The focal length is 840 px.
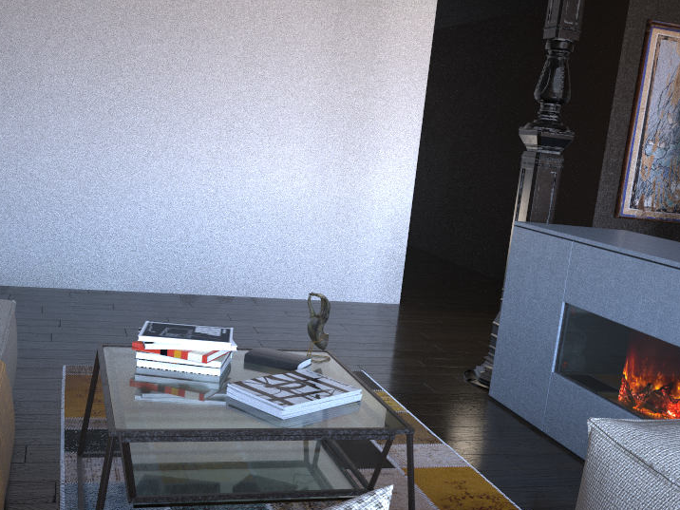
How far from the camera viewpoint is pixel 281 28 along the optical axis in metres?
5.49

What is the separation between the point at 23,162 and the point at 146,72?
3.04 ft

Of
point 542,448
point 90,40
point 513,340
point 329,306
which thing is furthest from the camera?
point 90,40

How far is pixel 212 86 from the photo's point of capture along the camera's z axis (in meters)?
5.42

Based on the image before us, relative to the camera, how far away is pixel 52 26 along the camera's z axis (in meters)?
5.08

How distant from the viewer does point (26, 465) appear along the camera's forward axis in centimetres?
264

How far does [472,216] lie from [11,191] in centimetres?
458

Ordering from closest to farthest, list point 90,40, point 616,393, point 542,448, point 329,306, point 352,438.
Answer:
point 352,438, point 329,306, point 616,393, point 542,448, point 90,40

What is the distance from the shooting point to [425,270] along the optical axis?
7.89 meters

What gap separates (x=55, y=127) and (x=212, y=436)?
367 cm

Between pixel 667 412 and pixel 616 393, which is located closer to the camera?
pixel 667 412

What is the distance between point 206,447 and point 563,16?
104 inches

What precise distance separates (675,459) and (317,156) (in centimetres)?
445

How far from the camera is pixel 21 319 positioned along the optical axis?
14.6 ft

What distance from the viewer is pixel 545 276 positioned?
354 centimetres

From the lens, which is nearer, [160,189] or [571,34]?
[571,34]

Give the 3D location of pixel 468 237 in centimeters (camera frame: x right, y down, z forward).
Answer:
(128, -17, 839)

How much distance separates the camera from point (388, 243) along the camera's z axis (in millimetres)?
5954

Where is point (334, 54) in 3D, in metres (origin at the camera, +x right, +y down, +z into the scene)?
(-0.03, -1.31, 5.62)

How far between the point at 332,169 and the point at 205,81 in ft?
3.32

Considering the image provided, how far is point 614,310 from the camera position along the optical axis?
3.08m

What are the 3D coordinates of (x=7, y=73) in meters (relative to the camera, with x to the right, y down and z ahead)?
(-1.96, -1.06, 5.05)

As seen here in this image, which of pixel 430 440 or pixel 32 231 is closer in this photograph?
pixel 430 440
